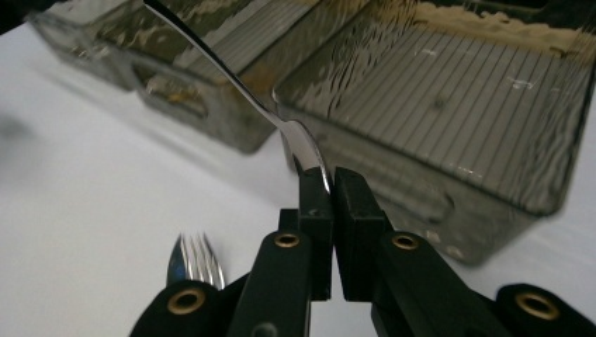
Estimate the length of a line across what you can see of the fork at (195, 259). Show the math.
Real span ≈ 3.5 cm
Opposite edges: (170, 257), (218, 262)
Span in the image = √((218 - 170)² + (262 - 257)²) = 48 px
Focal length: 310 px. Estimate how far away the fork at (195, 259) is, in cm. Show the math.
Depth = focal length · real span / span in the image = 310 · 3.5 / 48 = 22.6 cm
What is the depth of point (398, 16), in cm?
31.3
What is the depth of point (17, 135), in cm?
31.3
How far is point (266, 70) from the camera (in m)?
0.226
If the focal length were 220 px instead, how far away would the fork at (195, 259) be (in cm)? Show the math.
Depth = focal length · real span / span in the image = 220 · 3.5 / 48 = 16.0 cm
